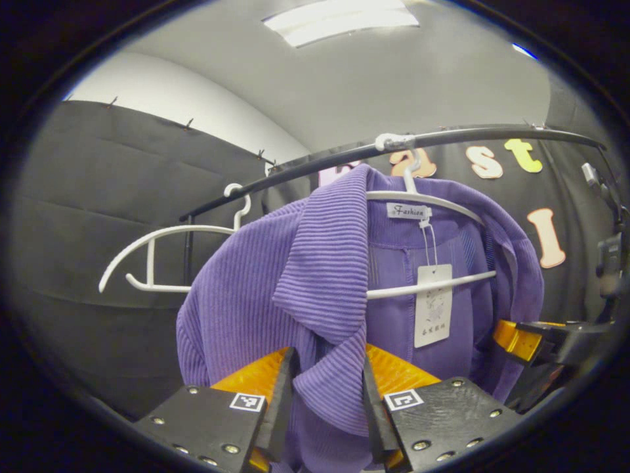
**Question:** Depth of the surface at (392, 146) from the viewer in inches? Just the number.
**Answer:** 8.6

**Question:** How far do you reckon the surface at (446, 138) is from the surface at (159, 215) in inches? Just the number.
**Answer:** 40.3

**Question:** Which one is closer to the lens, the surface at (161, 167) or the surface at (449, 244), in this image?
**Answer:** surface at (449, 244)

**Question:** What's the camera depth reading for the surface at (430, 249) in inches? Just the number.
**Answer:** 7.7

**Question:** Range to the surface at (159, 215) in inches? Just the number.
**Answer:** 29.5

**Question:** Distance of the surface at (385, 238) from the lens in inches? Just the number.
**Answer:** 7.5

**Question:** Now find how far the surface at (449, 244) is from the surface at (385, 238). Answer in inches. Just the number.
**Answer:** 3.4

